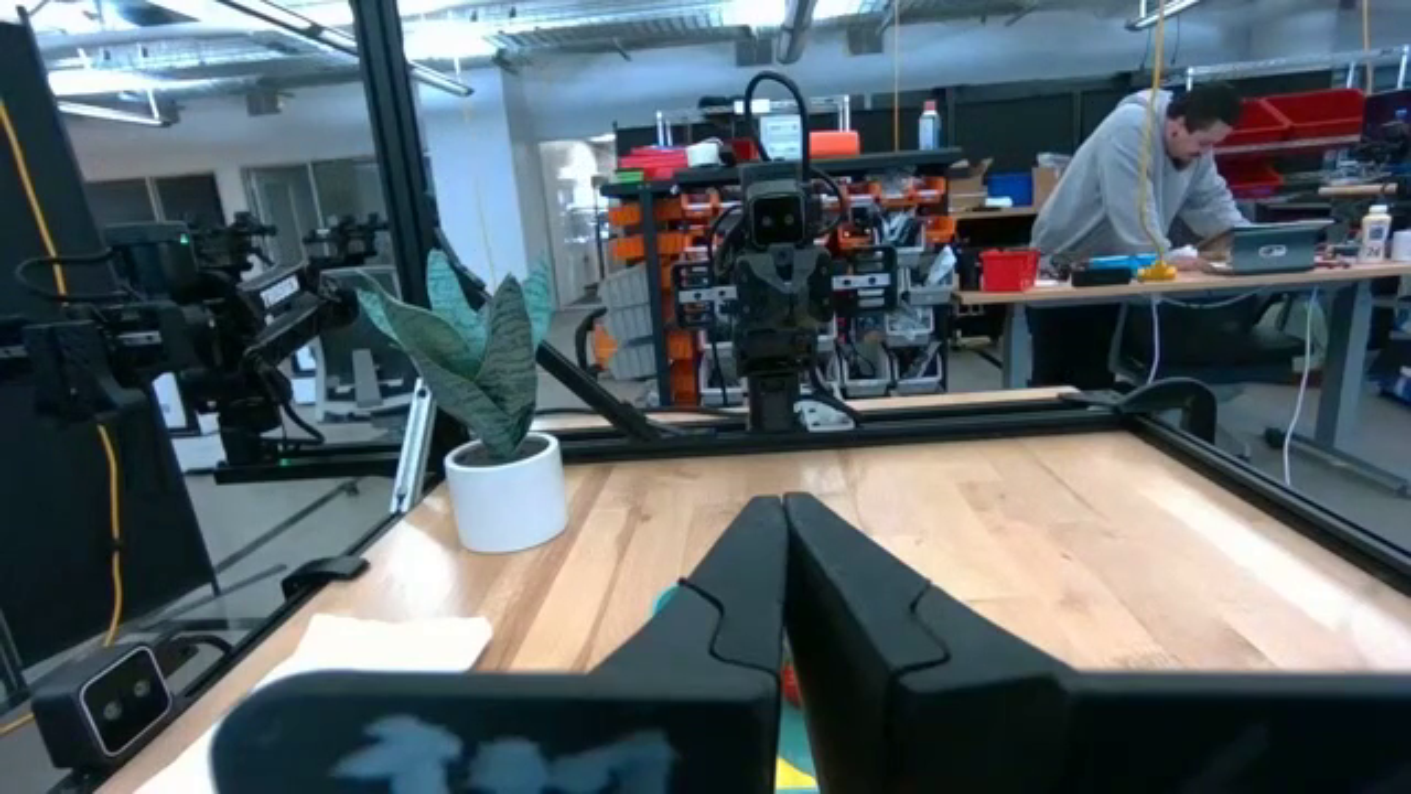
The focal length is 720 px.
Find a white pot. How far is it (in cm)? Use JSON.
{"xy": [508, 495], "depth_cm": 56.6}
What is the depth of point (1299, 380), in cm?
262.3
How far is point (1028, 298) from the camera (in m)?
2.23
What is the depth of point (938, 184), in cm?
225.4
